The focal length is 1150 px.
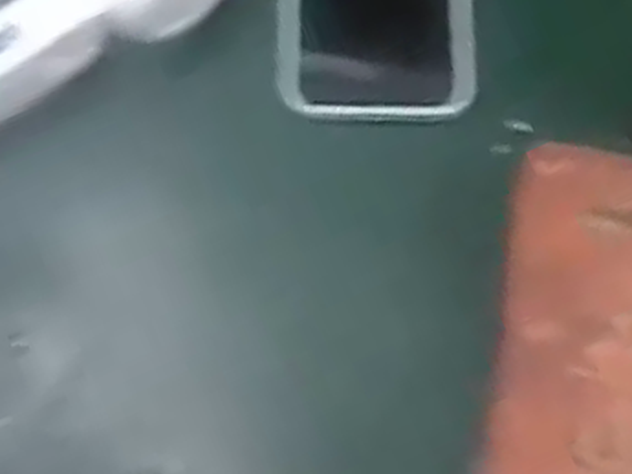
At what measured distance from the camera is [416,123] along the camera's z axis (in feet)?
1.494

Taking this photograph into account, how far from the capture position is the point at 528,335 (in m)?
0.408

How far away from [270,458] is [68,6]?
0.188m

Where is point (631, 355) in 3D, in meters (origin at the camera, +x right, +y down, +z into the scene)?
(0.106, 0.040, 0.402)

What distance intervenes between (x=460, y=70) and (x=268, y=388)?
0.147 m

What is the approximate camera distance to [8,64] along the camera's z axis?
42.5 centimetres

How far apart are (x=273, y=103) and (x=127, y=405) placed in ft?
0.430

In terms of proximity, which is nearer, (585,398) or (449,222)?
(585,398)

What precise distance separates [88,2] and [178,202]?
0.085 metres

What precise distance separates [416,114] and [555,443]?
0.449 ft

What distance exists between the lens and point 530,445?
0.398 m

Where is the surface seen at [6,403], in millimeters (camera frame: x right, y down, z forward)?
(-116, 62, 428)

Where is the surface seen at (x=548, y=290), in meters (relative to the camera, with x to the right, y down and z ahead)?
(0.081, 0.018, 0.411)

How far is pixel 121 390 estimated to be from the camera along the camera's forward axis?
1.410 ft

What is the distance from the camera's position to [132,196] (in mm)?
450

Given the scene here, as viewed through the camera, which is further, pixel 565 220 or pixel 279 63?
pixel 279 63

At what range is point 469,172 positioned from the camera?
1.509 ft

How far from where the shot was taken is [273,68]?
1.516 ft

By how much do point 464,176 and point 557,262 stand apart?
6.2cm

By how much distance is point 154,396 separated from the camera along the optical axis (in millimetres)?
430
